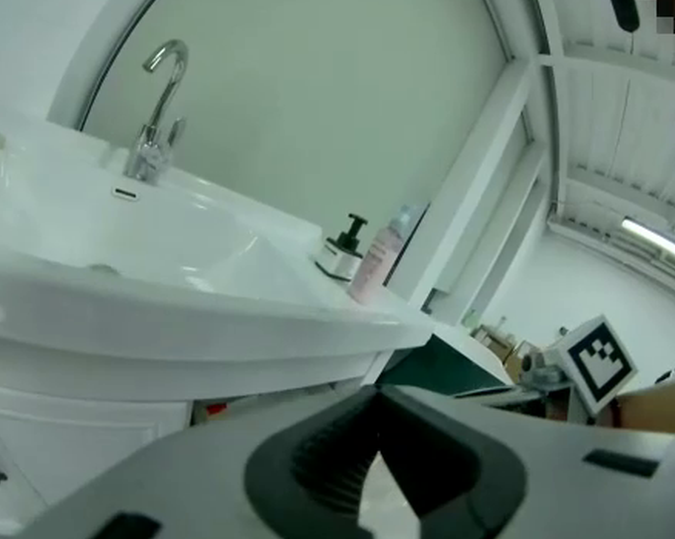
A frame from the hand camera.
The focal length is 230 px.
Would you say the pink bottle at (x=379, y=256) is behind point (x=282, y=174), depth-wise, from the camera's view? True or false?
False.
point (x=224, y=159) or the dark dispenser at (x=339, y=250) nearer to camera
The dark dispenser at (x=339, y=250).
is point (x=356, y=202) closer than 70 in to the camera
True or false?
True.
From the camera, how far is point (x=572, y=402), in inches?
Approximately 4.2 in.
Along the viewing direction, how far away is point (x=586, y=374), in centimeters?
Approximately 10.8 cm.
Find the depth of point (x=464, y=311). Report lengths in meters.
Approximately 1.928 m.
